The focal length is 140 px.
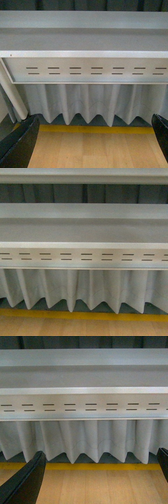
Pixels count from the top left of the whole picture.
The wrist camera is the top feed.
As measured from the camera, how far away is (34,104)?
771mm

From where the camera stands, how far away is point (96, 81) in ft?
2.04

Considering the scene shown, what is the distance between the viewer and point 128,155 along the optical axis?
68.6cm

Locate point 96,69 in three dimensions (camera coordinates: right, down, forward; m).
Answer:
(0.051, -0.061, 0.576)

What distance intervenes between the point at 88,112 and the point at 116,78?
25.6cm

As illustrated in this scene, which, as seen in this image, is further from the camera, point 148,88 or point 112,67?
point 148,88

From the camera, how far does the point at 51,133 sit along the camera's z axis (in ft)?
2.60

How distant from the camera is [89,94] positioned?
2.324 ft

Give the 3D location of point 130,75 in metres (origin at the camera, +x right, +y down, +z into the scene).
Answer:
(0.200, -0.038, 0.603)

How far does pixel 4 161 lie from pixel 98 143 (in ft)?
2.44

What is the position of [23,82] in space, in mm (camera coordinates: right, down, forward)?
(-256, -5, 589)

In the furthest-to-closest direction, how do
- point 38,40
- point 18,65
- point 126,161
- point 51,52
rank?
point 126,161 → point 18,65 → point 38,40 → point 51,52

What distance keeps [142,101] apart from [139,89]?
8.8 cm

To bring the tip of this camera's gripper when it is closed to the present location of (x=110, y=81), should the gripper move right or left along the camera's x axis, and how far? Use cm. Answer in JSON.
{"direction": "right", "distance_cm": 10.8}

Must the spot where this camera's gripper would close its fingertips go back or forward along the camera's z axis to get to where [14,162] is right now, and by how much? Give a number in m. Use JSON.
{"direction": "back", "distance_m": 0.033}

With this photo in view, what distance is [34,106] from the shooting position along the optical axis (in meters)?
0.78

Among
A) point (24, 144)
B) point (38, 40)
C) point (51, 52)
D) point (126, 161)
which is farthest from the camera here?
point (126, 161)

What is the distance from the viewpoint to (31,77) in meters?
0.59

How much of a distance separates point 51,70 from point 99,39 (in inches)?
9.16

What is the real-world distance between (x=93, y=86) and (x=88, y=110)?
0.14 metres

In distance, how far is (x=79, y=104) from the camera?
0.77 metres

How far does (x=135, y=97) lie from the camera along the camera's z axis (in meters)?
0.75

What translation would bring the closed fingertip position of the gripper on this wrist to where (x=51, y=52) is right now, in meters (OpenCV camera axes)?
(-0.094, -0.109, 0.277)

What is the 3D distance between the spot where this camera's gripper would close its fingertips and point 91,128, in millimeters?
768

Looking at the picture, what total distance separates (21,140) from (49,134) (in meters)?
0.77

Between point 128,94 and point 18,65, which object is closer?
point 18,65
